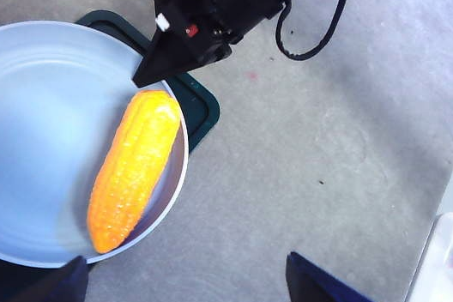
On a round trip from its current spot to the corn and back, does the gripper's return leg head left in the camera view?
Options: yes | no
no
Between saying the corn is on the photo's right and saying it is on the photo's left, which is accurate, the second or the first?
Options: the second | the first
the second
